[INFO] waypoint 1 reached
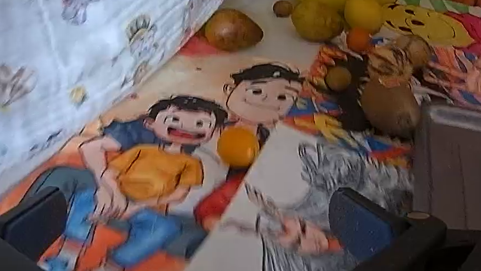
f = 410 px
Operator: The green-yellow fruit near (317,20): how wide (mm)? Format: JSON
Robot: {"value_mm": 73}
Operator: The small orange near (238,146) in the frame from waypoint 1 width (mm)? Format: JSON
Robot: {"value_mm": 35}
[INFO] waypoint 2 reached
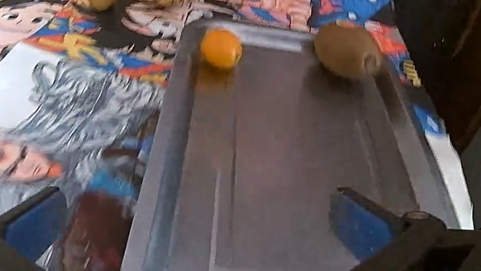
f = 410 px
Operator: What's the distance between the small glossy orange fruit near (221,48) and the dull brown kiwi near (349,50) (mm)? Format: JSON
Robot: {"value_mm": 109}
